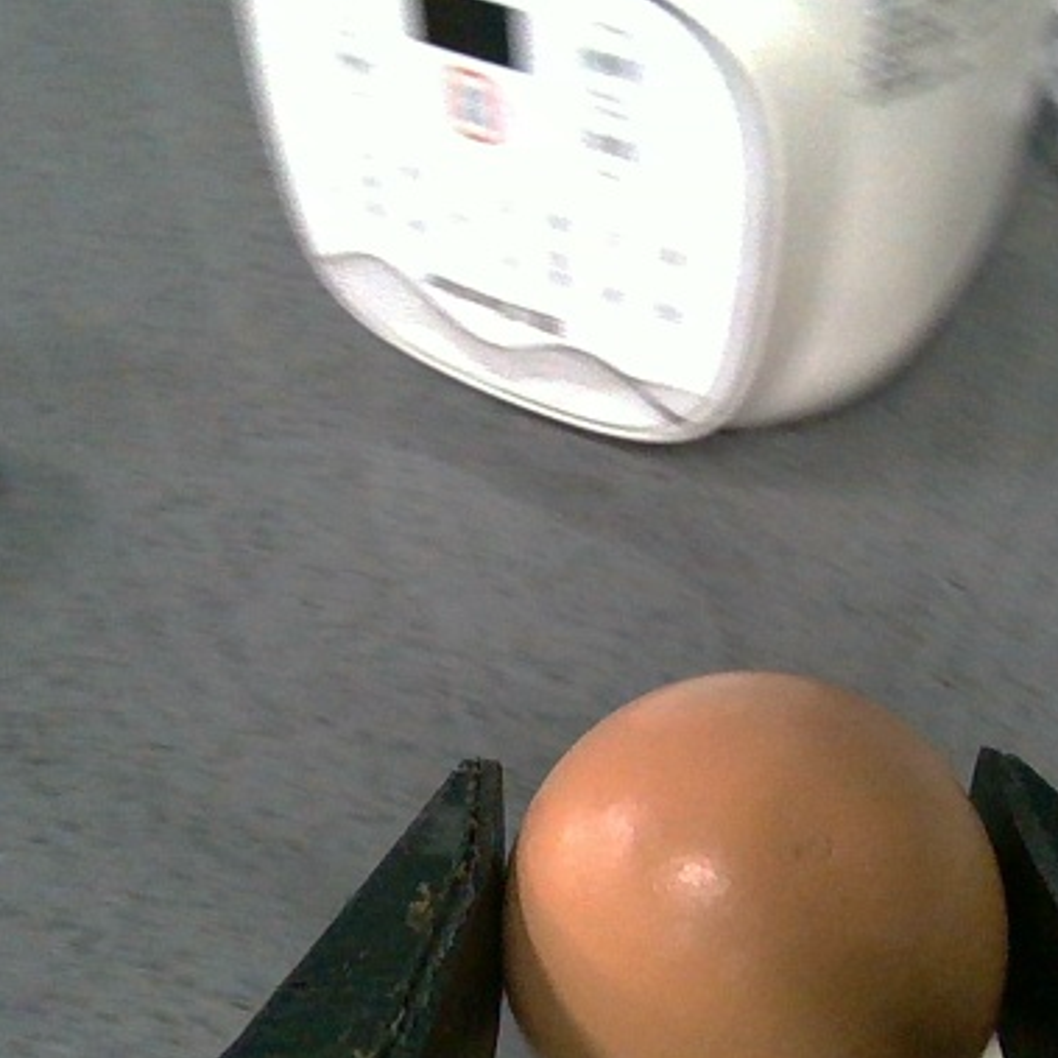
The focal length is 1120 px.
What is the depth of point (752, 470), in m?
0.339
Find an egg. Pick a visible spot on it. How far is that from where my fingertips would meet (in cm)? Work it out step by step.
Where the fingertips would meet: at (710, 796), depth ≈ 10.0 cm
Egg: at (752, 922), depth ≈ 7.7 cm
Ahead = object depth − fingertip depth = 7.7 − 10.0 = -2.3 cm
Right of the fingertips ≈ 0.1 cm
Down from the fingertips ≈ 0.4 cm
Total distance = √(ahead² + right² + down²) = √((-2.3)² + 0.1² + 0.4²) = 2.3 cm
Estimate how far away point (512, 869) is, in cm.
9.1
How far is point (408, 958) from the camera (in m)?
0.072
